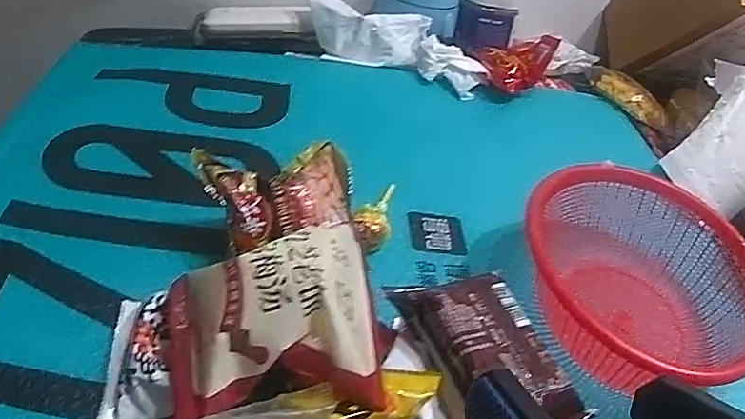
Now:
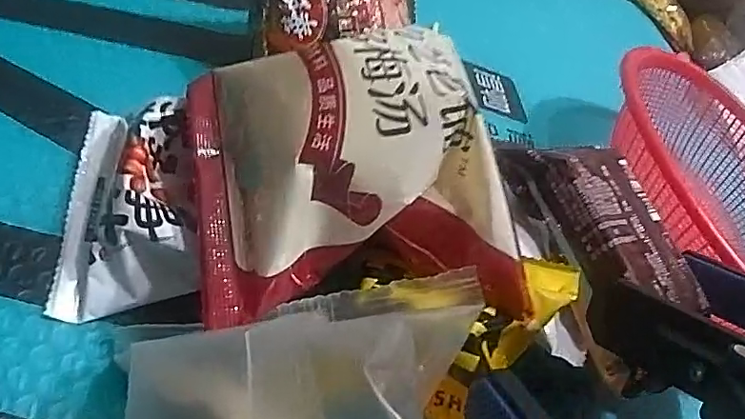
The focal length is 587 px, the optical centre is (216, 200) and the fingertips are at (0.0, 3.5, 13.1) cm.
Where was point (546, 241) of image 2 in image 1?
[425, 356]
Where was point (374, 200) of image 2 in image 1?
[264, 350]
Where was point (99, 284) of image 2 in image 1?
[126, 409]
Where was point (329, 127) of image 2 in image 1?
[234, 310]
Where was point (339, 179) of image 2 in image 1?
[243, 339]
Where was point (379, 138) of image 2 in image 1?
[262, 313]
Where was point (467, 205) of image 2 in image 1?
[329, 344]
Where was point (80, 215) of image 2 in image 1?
[116, 369]
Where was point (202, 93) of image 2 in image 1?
[177, 291]
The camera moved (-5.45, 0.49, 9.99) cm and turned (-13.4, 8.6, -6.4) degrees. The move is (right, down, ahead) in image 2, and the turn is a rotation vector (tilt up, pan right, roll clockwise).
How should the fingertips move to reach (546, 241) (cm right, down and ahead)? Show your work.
Match in image 1: (425, 356)
Lens distortion: too large to triangulate
Depth ≈ 16.5 cm
Right of the camera ≈ 10.5 cm
Down from the camera ≈ 1.3 cm
From the fingertips = (right, down, depth) − fingertips = (10.5, 1.3, 16.5) − (0.0, 3.5, 13.1) = (10.5, -2.2, 3.4) cm
Between the fingers? no
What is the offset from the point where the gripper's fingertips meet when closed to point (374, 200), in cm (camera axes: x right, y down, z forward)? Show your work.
Match in image 1: (264, 350)
Lens distortion: small
Corrected for the turn = (264, 350) rotated by (13.4, -8.6, 6.4) degrees = (166, 209)
Shift in x = 166 − 374 = -208 px
Pixels from centre = 166 − 216 = -50 px
Depth = (focal length × move right − pixels from centre × move ahead) / shift = (587 × (-5.45) − (-50) × 9.99) / (-208) = (-3199.15 − (-499.5)) / (-208) = -2699.65 / (-208) = 13.0 cm
Right of the camera = (x − centre x) × depth / focal length = (374 − 216) × 13.0 / 587 = 3.5 cm
Down from the camera = (y − centre y) × depth / focal length = (200 − 200) × 13.0 / 587 = 0.0 cm
From the fingertips = (right, down, depth) − fingertips = (3.5, 0.0, 13.0) − (0.0, 3.5, 13.1) = (3.5, -3.5, -0.1) cm
Between the fingers? no
